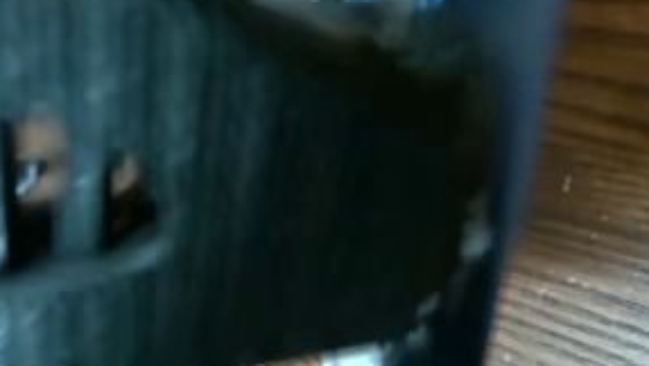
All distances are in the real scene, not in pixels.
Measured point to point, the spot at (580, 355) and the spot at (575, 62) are 2.3 in apart.
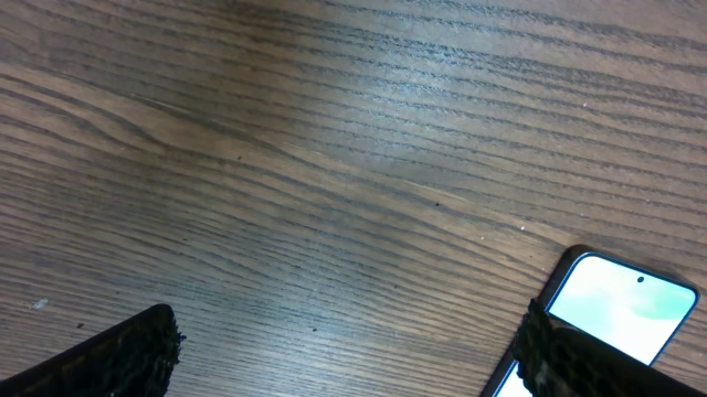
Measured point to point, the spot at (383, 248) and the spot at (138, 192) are 4.1 in apart.
